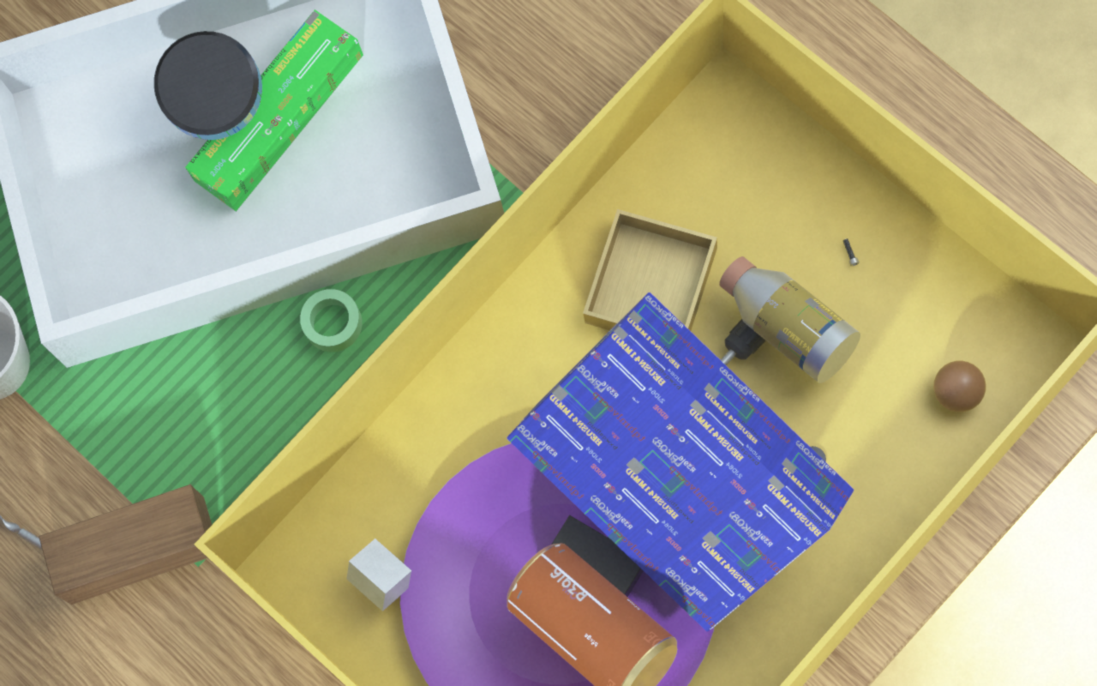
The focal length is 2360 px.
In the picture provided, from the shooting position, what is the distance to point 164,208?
196.0cm

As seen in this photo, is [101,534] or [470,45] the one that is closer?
[101,534]

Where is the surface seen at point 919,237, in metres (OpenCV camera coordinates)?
(0.300, -0.086, 1.908)

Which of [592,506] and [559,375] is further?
[559,375]

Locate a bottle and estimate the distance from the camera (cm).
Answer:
(790, 318), 181.7 cm

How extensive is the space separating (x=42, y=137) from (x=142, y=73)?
100 millimetres

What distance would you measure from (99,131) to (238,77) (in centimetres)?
15.5

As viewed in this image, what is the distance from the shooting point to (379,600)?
5.982ft

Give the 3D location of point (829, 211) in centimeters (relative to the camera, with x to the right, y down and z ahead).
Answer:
(22.9, -10.7, 192.0)

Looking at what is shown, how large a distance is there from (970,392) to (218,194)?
63.0 centimetres

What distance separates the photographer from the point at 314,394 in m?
1.911

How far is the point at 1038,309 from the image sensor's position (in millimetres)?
1885

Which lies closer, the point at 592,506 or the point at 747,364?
the point at 592,506

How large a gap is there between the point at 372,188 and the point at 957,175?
0.484 m

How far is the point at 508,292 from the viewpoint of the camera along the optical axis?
1.921 m

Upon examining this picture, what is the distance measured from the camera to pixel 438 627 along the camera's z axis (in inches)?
72.44

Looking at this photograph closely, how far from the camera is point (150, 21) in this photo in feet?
6.393

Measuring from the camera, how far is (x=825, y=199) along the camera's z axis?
1.923 meters
